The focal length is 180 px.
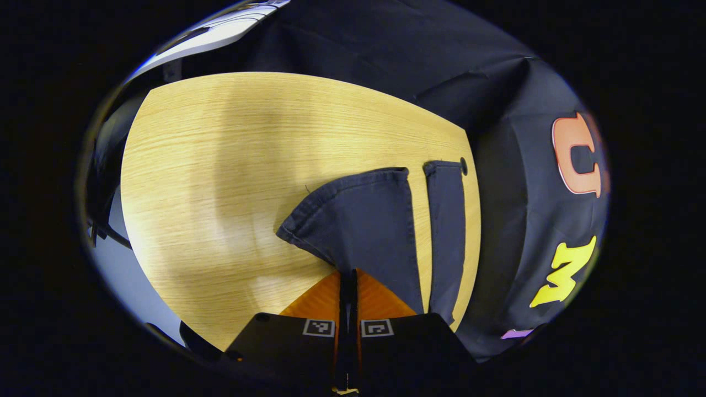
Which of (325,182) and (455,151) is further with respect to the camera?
(455,151)

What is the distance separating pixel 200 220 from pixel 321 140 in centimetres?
13.7

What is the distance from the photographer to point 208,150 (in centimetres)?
10.0

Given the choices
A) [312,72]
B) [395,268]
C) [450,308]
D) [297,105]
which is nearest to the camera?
[297,105]

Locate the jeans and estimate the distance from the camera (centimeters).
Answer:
[367, 231], 18.9 centimeters

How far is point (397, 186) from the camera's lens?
219mm

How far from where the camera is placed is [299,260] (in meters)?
0.14

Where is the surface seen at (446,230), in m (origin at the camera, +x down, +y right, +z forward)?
(0.062, 0.184, 0.306)

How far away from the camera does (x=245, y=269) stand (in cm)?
11.5

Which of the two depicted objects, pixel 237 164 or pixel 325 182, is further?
pixel 325 182

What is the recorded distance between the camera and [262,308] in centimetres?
11.7

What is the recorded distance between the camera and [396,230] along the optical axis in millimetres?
214

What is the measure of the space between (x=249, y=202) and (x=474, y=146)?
0.69m

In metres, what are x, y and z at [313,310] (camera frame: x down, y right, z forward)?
(0.071, -0.023, 0.082)

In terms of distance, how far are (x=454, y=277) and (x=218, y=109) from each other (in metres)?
0.54

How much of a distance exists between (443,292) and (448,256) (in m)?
0.10

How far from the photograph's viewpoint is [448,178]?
12.37 inches

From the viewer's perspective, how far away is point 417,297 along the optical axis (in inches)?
9.61
